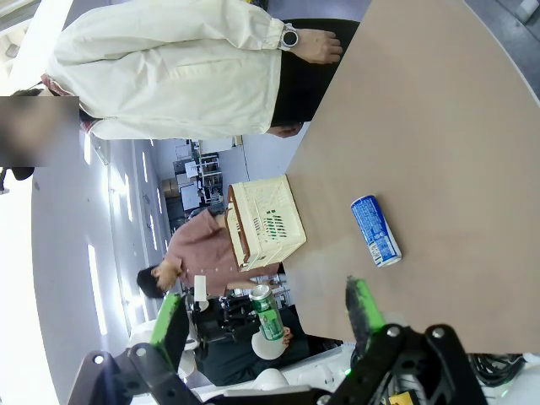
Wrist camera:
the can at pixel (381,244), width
5.0 cm, roughly.
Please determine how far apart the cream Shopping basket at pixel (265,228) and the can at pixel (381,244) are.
roughly 50.5 cm
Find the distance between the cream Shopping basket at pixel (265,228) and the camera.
About 97.8 cm from the camera.
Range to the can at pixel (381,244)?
Maybe 52.3 cm.
